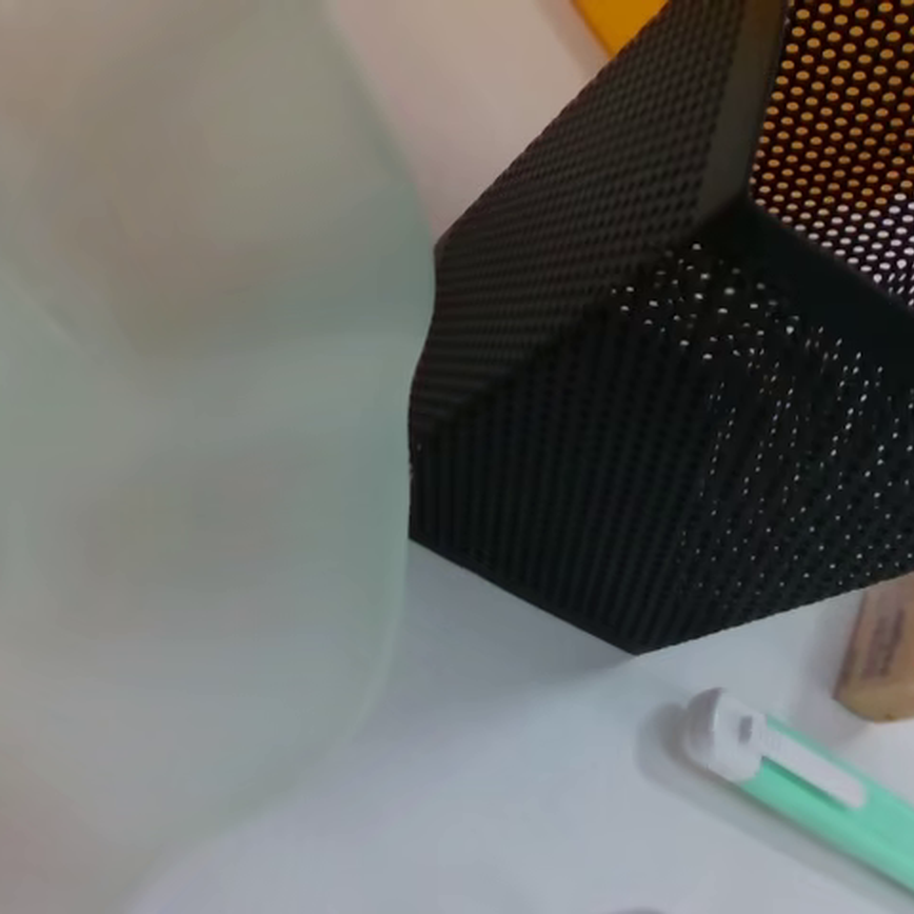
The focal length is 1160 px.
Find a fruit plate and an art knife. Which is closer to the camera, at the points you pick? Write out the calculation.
Fruit plate: pixel (206, 476), depth ≈ 18.6 cm
Art knife: pixel (817, 779), depth ≈ 23.0 cm
Comparison: 18.6 < 23.0
Closer to the camera: fruit plate
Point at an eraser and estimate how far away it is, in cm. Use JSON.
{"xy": [901, 648], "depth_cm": 24.8}
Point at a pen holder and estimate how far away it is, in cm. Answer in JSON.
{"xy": [684, 437], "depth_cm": 17.1}
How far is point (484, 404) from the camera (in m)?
0.183
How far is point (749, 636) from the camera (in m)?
0.253
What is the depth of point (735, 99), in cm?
14.7
